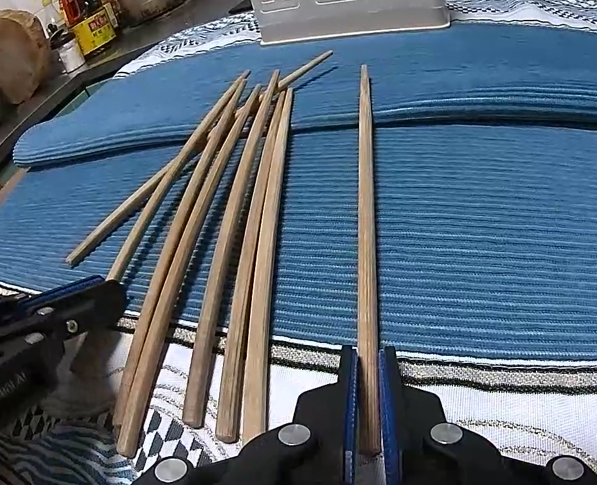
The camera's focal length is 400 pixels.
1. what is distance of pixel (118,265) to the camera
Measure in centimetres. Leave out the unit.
19.0
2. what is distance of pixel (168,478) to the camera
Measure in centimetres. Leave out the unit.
6.5
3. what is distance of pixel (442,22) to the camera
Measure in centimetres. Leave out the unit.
30.4
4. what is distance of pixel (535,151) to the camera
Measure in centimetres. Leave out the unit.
17.5
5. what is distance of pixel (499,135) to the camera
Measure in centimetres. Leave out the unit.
19.1
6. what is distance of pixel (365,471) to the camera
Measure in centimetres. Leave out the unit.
10.2
